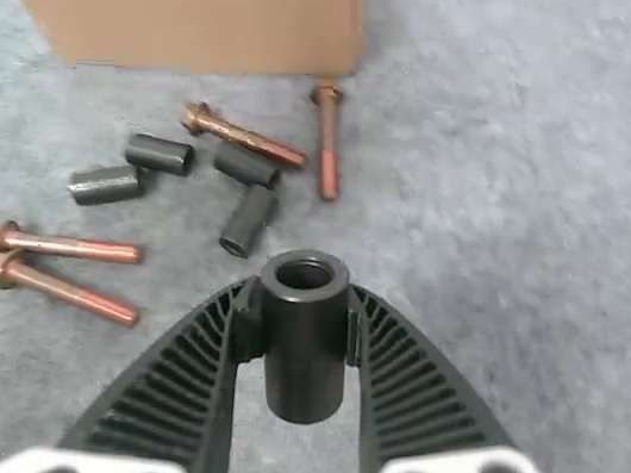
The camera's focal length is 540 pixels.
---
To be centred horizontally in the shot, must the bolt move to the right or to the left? right
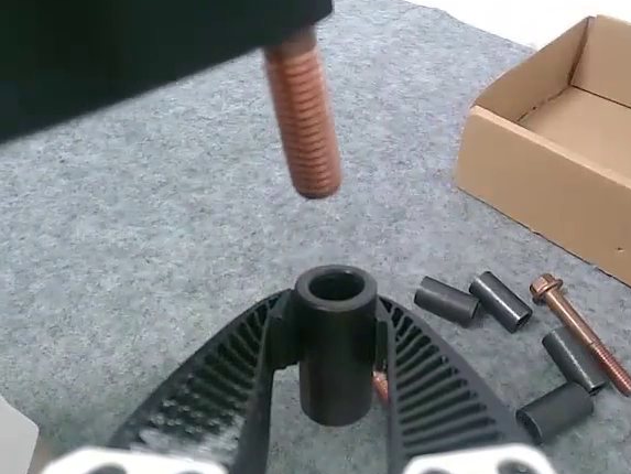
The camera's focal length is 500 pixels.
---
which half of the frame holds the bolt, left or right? right
